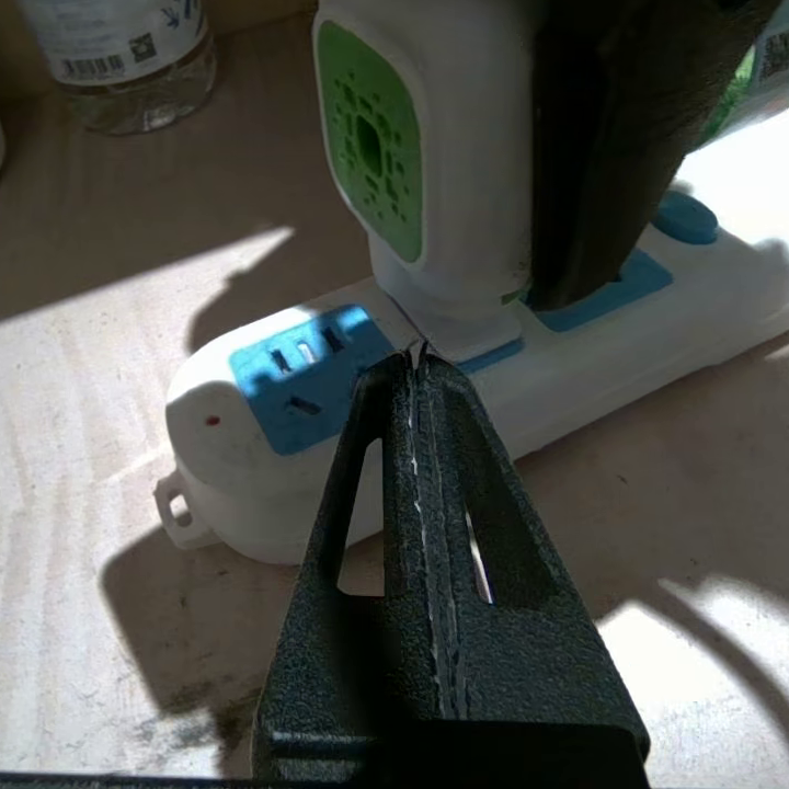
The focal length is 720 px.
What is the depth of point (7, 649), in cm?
17.2
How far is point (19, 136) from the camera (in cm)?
31.8
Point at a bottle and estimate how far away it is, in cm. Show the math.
Pixel: (126, 47)
Edges: (49, 67), (215, 67)
Size in pixels = 215 - 49 = 166 px
Actual size: about 6.7 cm
Distance from the camera = focal length * actual size / size in pixels = 720 * 6.7 / 166 = 29.1 cm
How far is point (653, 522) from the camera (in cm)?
16.9
